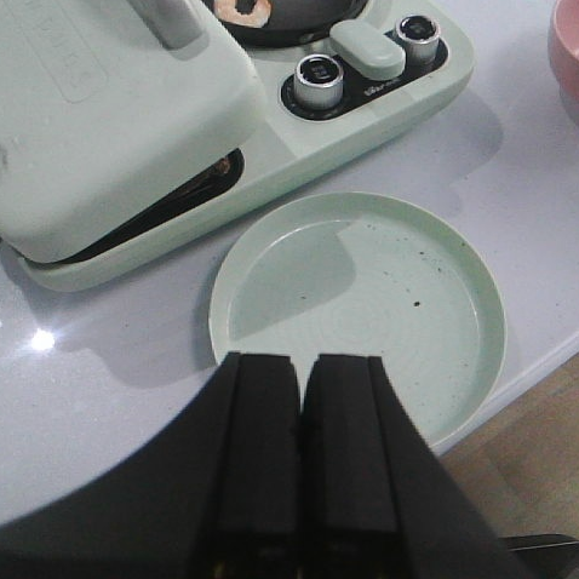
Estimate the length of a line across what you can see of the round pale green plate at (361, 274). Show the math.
Actual size ≈ 18.4 cm
Edge pixels: (232, 249), (503, 357)
Size in the image = √((503 - 232)² + (357 - 249)²) = 292 px
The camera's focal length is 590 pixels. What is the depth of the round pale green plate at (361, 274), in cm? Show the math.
Distance = focal length × actual size / size in the image = 590 × 18.4 / 292 = 37.2 cm
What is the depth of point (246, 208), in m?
0.393
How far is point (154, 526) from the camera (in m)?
0.066
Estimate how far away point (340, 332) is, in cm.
38.1
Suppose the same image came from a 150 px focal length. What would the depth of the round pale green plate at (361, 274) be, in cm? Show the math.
Distance = focal length × actual size / size in the image = 150 × 18.4 / 292 = 9.5 cm
